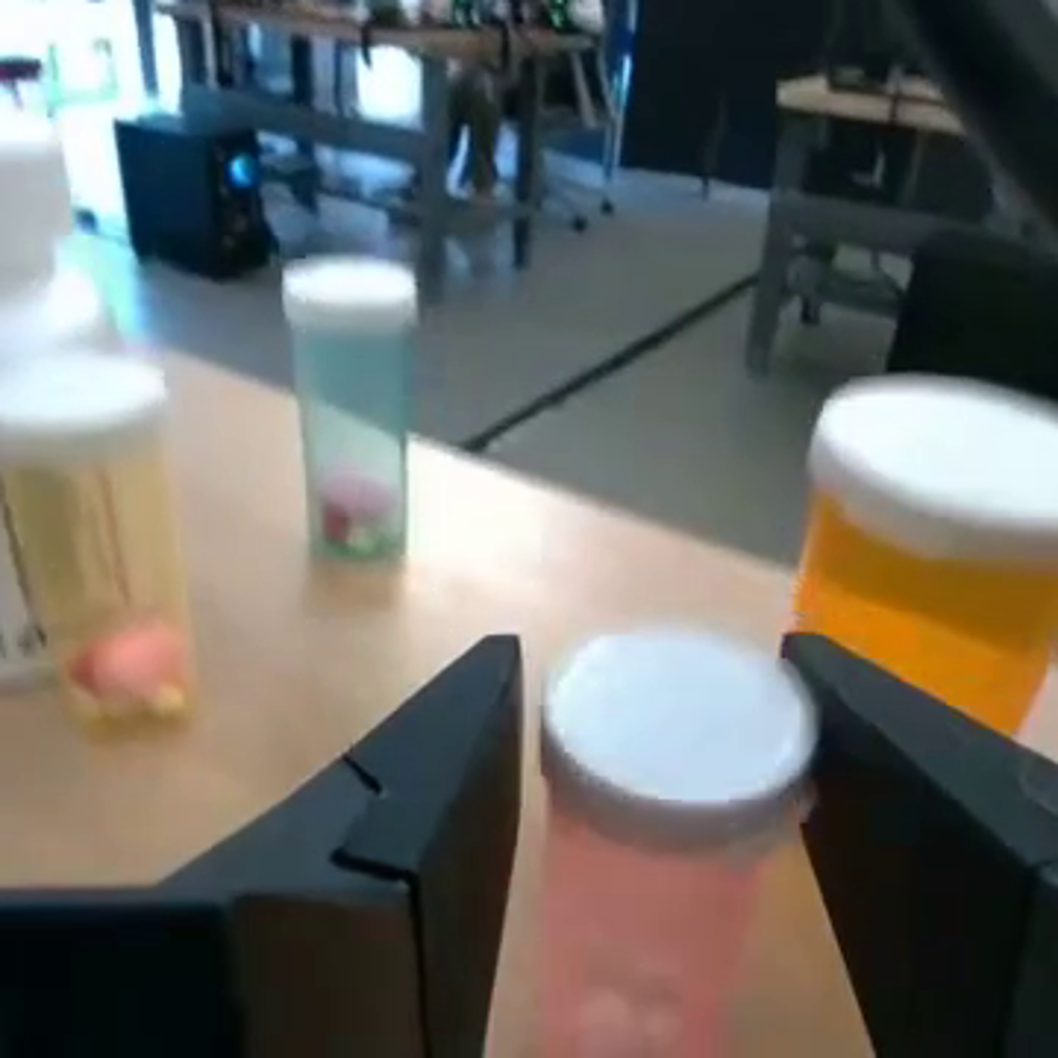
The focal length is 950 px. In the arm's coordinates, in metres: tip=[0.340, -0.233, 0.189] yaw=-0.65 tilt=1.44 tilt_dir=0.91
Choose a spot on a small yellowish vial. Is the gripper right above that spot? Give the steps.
Small yellowish vial: at (69, 407)
Spot straight below the gripper: (629, 970)
Offset right in the image ≈ -0.085 m
Offset up in the image ≈ 0.037 m
Image right, in the arm's axes = (cos(yaw), sin(yaw)) = (cos(-0.65), sin(-0.65)) = (0.796, -0.605)
Image up, in the arm's axes = (-sin(yaw), cos(yaw)) = (0.605, 0.796)
Move = offset right × image right + offset up × image up = -0.085 × (0.796, -0.605) + 0.037 × (0.605, 0.796) = (-0.045, 0.081) m
New position = tip + move = (0.340, -0.233) + (-0.045, 0.081) = (0.295, -0.152) m
Length of the move = √((-0.045)² + 0.081²) = 0.093 m
Lined up (within 0.02 m)? 0.093 ≥ 0.02, so no
